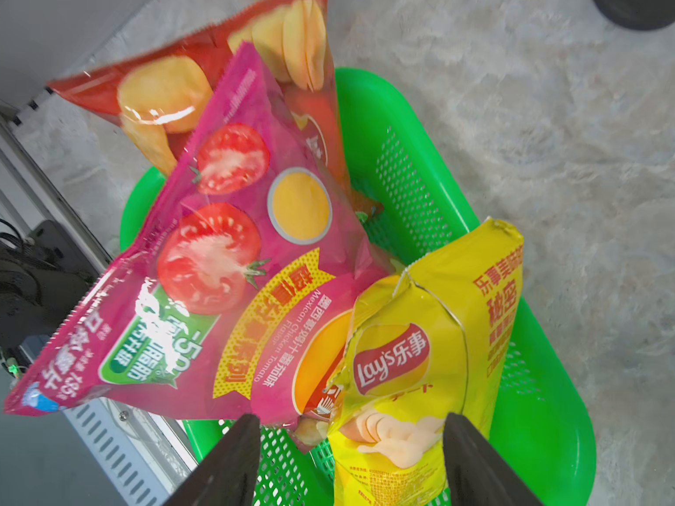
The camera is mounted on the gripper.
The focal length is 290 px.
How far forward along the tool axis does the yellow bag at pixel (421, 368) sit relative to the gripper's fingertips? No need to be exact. About 0.05 metres.
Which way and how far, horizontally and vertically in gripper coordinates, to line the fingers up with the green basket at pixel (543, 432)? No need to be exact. 0.15 metres to the right, 0.13 metres down.
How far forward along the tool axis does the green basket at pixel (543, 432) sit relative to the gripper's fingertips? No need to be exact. About 0.09 metres.
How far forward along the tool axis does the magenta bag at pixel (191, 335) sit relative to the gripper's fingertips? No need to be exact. About 0.06 metres.
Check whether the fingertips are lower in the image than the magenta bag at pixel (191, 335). Yes.
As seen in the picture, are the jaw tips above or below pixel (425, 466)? Above.
